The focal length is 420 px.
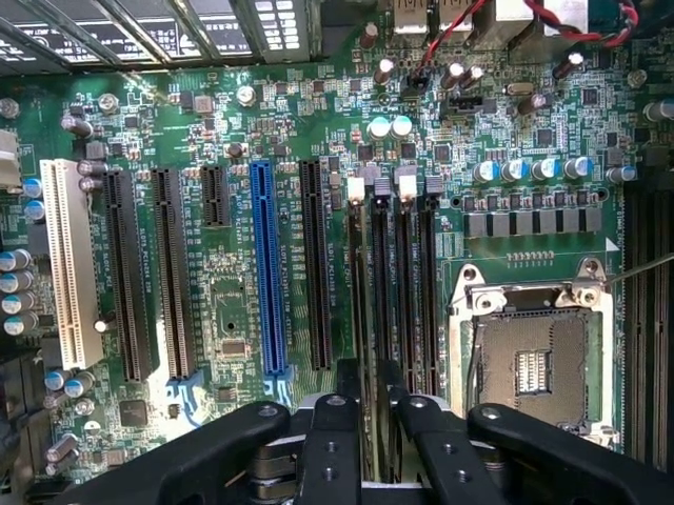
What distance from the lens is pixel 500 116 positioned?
0.594ft

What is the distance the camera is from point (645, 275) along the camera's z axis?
18.5cm

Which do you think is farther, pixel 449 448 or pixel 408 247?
pixel 408 247

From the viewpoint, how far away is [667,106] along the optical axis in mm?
176

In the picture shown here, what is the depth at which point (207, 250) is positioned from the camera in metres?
0.183

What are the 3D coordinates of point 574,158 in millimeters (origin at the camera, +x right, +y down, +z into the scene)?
(106, -44, 183)

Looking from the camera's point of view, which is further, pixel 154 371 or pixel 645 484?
pixel 154 371

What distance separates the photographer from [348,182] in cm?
18.1

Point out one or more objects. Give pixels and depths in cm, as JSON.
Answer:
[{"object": "ram", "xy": [368, 348], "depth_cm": 18.4}, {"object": "socket", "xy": [532, 363], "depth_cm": 18.9}]

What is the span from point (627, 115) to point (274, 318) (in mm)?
180

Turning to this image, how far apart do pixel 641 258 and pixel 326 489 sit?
0.187 metres

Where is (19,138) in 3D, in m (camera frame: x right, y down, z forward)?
(-0.136, -0.051, 0.176)

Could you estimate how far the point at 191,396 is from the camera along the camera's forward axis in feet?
0.578

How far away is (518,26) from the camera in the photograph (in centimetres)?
15.7

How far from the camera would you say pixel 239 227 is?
18.2 centimetres

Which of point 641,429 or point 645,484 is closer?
point 645,484

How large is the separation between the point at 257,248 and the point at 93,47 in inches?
3.89

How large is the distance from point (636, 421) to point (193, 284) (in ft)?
0.707
